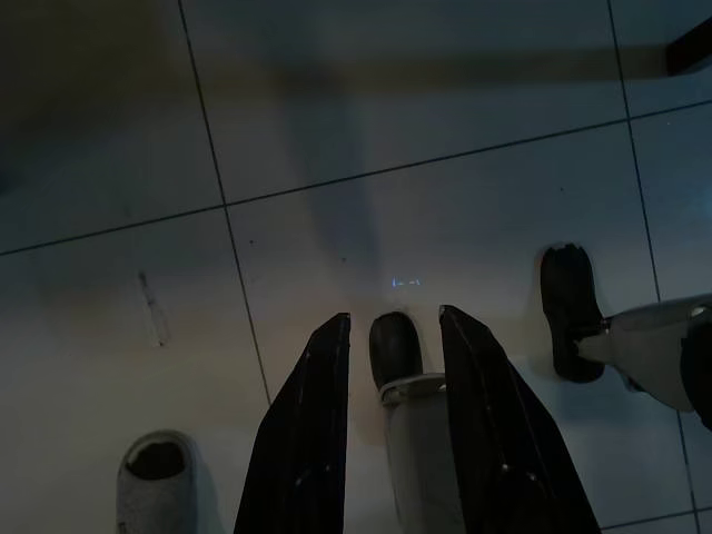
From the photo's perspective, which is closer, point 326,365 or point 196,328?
point 326,365

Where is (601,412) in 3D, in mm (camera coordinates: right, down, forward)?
(354, 212, 655)

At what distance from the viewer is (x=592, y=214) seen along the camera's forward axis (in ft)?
2.083

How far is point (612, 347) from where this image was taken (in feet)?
1.654

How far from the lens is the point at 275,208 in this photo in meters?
0.633

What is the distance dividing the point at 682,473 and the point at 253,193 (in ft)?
2.443

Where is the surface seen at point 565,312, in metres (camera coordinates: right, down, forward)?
(0.287, 0.063, 0.625)

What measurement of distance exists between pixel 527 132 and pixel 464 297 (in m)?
0.247

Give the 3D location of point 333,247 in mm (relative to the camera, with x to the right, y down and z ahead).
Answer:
(-36, -27, 636)

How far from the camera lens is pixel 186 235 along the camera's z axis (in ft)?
2.088

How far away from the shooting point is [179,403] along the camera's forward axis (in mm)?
647

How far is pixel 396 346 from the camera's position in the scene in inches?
24.63

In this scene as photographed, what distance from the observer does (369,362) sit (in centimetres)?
64.8

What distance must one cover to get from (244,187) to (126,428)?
38.6 cm

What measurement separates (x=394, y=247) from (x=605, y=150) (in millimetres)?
327

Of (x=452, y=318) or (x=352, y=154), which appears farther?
(x=352, y=154)

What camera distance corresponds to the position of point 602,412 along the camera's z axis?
65.5 centimetres

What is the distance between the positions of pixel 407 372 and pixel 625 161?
425 mm

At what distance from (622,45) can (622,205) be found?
222 mm

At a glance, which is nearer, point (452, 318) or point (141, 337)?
point (452, 318)

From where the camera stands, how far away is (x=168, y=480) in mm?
602
